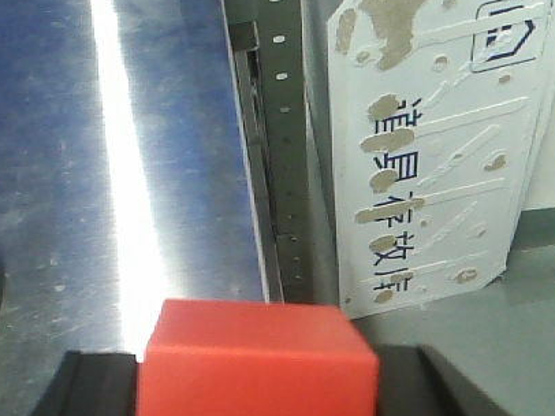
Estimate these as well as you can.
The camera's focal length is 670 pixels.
Tell me the distance from the viewpoint to the spot at x=115, y=320.
30.4 centimetres.
In this photo, does the perforated metal post at x=276, y=85 lie less than 37 centimetres from the point the shot was taken from? True or false?
False.
What's the spatial distance between the red block at x=259, y=385 and the perforated metal post at x=276, y=85?
70.7 centimetres.
Compute the depth of the steel tabletop at x=84, y=111 in camera coordinates.
39.9 centimetres.
